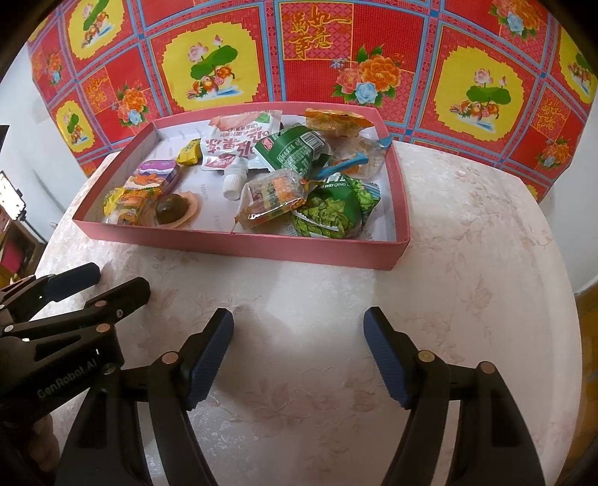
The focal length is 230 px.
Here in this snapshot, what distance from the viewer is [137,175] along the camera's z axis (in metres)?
0.175

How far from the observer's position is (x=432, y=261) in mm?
139

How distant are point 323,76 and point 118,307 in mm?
254

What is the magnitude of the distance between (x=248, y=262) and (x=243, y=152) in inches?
3.58

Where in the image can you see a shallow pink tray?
(239,243)

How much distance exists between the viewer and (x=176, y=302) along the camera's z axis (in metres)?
0.130

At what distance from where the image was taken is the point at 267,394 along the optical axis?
0.102 metres

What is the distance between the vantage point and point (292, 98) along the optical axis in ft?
0.668

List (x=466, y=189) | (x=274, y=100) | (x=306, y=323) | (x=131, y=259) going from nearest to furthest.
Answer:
(x=306, y=323), (x=131, y=259), (x=466, y=189), (x=274, y=100)

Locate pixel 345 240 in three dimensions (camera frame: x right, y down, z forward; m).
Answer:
(0.023, -0.005, 0.111)

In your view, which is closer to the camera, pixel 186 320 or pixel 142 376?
pixel 142 376

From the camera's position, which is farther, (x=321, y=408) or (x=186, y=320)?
(x=186, y=320)

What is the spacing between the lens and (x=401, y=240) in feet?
0.391

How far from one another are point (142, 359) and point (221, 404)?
0.061 m

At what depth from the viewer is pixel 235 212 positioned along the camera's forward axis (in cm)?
16.4

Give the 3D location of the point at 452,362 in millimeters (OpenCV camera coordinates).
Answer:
(91, 67, 103)

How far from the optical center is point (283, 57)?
0.536ft

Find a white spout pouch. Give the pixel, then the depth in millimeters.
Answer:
(234, 150), 168 millimeters

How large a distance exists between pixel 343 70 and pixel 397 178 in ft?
0.427

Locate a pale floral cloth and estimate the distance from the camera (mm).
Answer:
[467,232], 149 mm
